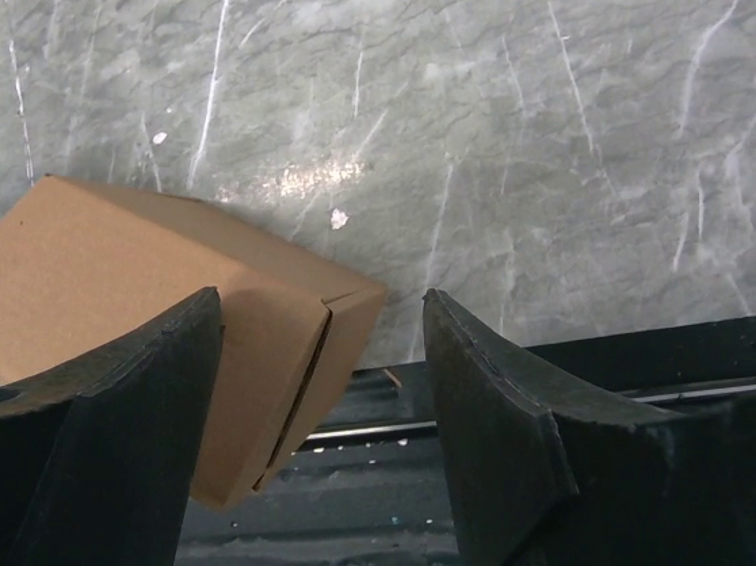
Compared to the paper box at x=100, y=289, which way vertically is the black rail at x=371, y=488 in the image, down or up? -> down
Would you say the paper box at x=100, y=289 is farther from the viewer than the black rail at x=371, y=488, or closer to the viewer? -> closer
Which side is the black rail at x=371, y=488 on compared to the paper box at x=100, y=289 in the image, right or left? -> right
